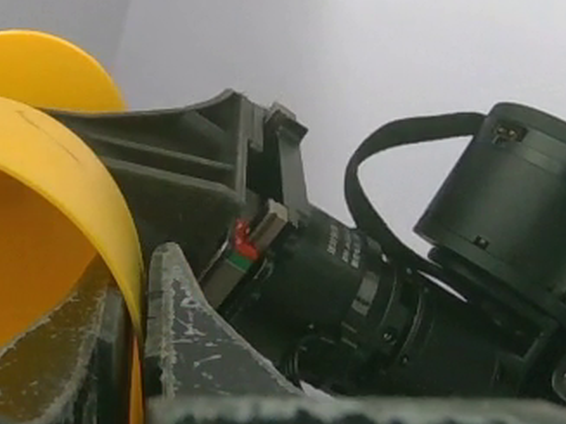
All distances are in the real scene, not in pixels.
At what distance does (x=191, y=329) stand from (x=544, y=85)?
0.788m

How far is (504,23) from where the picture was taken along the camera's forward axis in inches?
32.58

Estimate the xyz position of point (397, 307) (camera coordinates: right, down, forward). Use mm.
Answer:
(37, 32, 263)

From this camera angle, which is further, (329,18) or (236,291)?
(329,18)

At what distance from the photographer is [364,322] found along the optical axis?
25.7 cm

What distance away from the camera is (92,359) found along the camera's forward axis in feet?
0.285

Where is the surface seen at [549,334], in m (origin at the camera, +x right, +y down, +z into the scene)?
(0.093, 0.043, 0.283)

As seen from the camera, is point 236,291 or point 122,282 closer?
point 122,282

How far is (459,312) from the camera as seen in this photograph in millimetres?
277

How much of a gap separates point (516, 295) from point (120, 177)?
0.488ft

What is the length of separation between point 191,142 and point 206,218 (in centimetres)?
4.5

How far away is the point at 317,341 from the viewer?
25.4 cm

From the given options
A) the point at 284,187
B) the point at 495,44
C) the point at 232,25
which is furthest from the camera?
the point at 232,25

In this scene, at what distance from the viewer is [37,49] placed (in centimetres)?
24.0

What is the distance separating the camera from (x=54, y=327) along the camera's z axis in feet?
0.317

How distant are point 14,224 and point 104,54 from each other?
854mm

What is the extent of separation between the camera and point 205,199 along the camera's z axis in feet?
0.689

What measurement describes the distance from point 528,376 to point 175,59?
0.767 metres

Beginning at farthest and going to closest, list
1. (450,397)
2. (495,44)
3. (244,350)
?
1. (495,44)
2. (450,397)
3. (244,350)

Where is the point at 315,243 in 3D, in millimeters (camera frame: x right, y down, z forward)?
(10, 10, 248)

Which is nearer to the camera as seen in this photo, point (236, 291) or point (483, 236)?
point (236, 291)

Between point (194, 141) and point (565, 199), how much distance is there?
128mm

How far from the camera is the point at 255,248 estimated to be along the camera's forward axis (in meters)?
0.229
